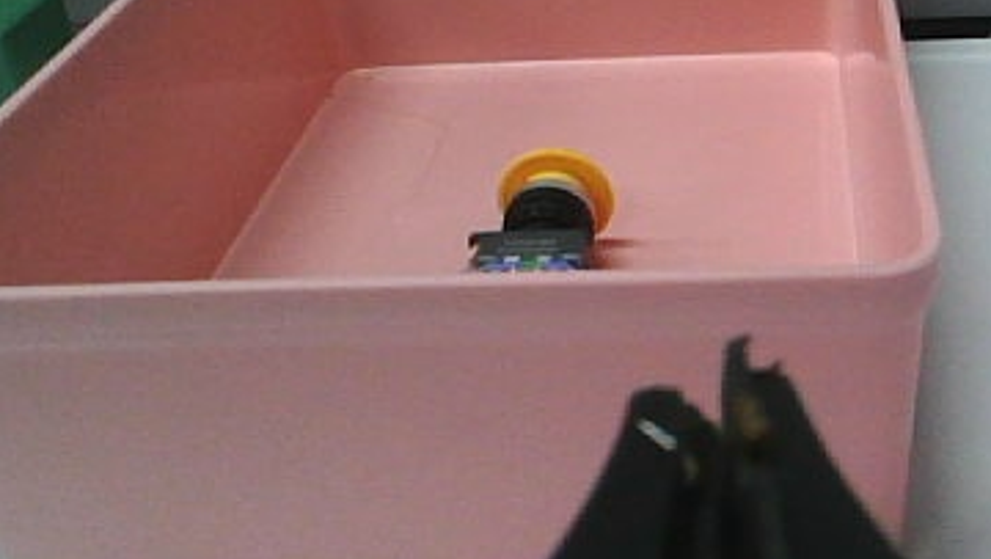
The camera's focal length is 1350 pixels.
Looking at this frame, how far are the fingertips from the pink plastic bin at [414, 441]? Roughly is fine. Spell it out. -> Twenty centimetres.
